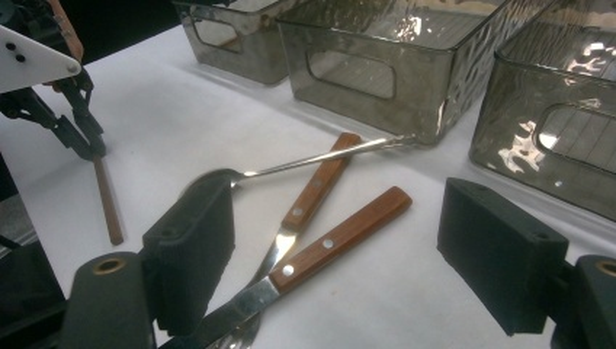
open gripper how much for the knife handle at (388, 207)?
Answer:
Roughly 0.014 m
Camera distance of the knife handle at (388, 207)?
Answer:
Roughly 0.193 m
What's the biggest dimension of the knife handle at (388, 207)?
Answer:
Roughly 0.096 m
